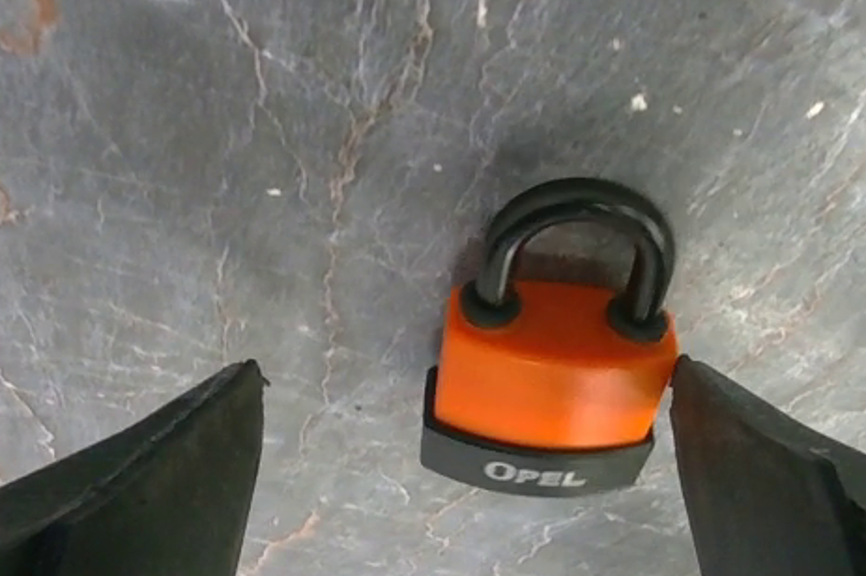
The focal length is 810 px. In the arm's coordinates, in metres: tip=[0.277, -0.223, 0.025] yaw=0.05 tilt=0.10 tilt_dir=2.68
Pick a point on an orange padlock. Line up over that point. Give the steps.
Orange padlock: pixel (552, 380)
Going straight down, the gripper lands at: (467, 370)
Gap right in the image ~ 0.015 m
Gap up in the image ~ 0.004 m
Image right, in the arm's axes = (cos(yaw), sin(yaw)) = (cos(0.05), sin(0.05)) = (0.999, 0.050)
Image up, in the arm's axes = (-sin(yaw), cos(yaw)) = (-0.050, 0.999)
Move = gap right * image right + gap up * image up = 0.015 * (0.999, 0.050) + 0.004 * (-0.050, 0.999) = (0.015, 0.005) m
New position = tip + move = (0.277, -0.223) + (0.015, 0.005) = (0.292, -0.218) m
Distance to move = sqrt(0.015**2 + 0.005**2) = 0.016 m
Lined up to begin with (within 0.02 m)? 0.016 < 0.02, so yes
